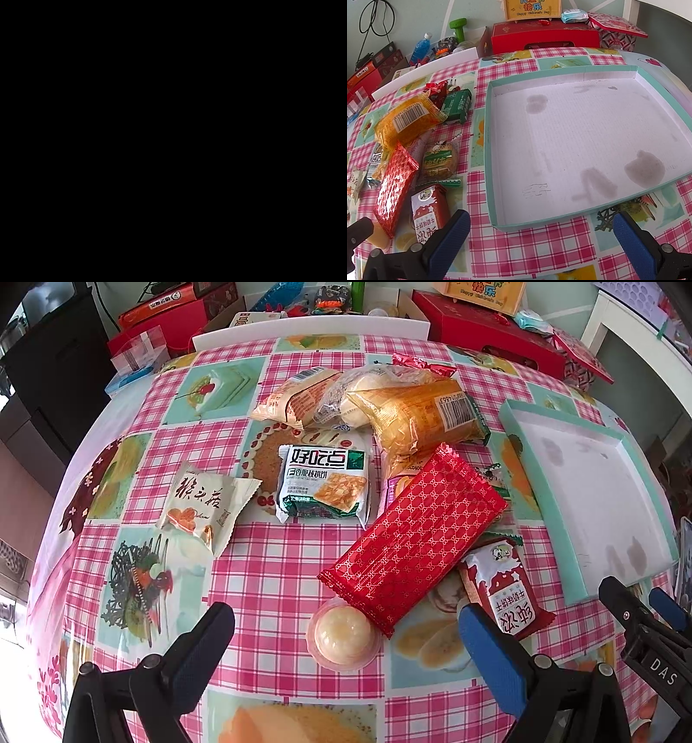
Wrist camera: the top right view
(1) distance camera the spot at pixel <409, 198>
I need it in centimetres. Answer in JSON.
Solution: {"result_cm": 19.5}
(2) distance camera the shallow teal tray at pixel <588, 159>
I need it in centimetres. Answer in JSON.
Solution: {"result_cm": 18.9}
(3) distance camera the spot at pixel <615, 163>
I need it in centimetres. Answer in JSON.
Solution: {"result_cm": 17.9}
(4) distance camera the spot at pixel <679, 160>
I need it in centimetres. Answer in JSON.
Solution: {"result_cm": 15.7}
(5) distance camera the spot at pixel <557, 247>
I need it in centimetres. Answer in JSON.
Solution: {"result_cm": 13.8}
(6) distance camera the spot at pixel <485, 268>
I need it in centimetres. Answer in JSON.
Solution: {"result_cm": 13.3}
